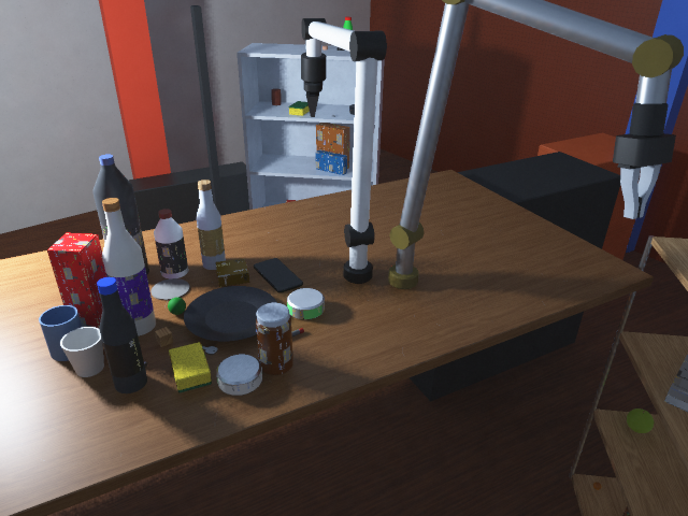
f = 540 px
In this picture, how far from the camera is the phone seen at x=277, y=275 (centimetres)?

137

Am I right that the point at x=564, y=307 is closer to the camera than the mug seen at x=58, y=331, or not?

no

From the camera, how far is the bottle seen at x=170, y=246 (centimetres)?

132

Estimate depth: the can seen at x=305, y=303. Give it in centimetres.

122

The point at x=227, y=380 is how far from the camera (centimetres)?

101

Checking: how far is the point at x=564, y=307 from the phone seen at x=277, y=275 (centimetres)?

70

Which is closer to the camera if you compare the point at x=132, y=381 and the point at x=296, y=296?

point at x=132, y=381

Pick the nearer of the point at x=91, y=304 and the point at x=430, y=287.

point at x=91, y=304

